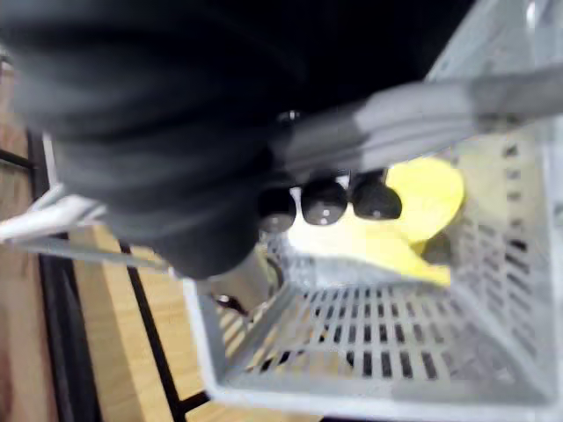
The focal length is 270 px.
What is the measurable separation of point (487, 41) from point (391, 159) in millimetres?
169

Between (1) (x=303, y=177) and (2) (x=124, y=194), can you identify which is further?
(1) (x=303, y=177)

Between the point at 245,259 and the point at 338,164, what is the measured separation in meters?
0.04

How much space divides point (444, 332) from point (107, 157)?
0.888 ft

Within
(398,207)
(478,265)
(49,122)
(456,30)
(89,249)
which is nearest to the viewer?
(49,122)

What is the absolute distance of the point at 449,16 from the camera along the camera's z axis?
61mm

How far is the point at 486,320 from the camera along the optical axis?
0.22 meters

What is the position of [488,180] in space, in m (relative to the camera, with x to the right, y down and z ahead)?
(0.163, -0.031, 0.202)

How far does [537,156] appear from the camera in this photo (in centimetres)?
14.1

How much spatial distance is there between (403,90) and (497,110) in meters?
0.02

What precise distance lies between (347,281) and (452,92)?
0.30 m

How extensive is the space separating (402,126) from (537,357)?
19.2 centimetres

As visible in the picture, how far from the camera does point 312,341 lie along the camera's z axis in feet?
0.82

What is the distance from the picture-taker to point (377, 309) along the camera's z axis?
0.898 ft

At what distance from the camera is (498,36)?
156 millimetres

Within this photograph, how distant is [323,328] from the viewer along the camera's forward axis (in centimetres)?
26.7

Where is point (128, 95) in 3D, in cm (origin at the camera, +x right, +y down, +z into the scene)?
(-2.2, -1.9, 4.1)

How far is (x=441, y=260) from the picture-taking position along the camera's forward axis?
0.29 m

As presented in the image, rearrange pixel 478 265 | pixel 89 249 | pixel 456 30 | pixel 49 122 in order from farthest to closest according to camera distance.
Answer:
pixel 478 265 > pixel 89 249 > pixel 456 30 > pixel 49 122

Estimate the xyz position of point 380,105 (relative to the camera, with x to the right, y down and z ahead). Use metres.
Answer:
(0.025, -0.027, 0.061)

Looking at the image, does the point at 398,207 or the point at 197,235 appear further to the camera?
the point at 398,207

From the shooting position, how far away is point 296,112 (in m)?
0.07
